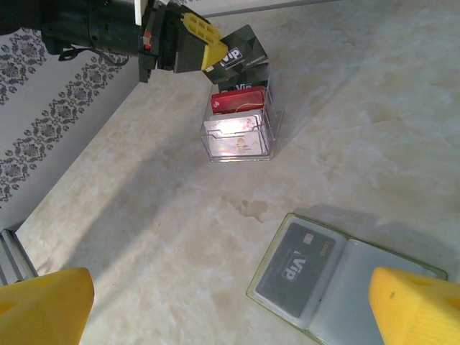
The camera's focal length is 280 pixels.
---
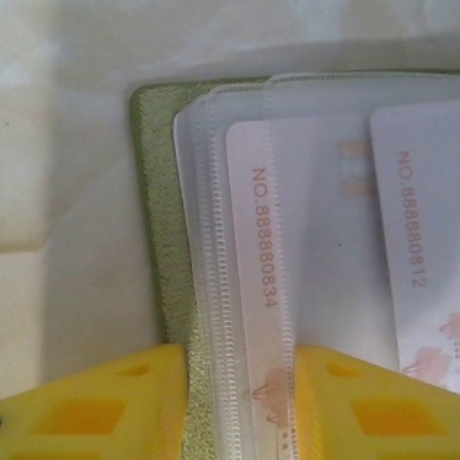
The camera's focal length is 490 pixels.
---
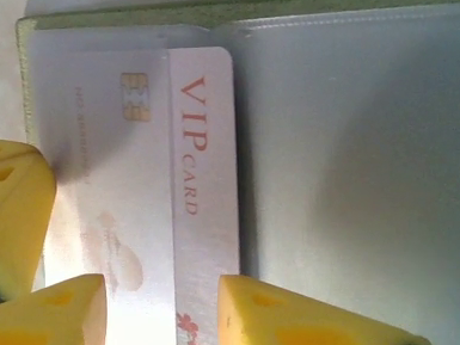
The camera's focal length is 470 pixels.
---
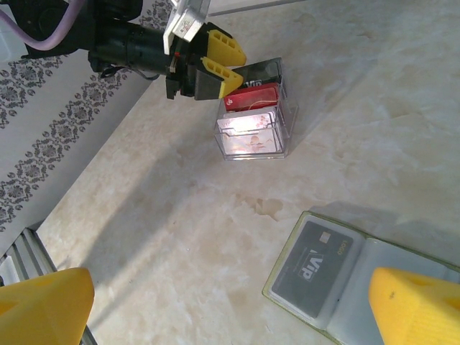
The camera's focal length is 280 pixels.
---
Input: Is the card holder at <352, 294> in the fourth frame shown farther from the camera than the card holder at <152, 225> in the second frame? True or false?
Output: True.
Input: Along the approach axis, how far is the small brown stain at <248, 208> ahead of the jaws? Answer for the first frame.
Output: About 24.6 cm.
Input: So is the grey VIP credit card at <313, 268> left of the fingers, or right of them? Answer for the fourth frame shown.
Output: Right.
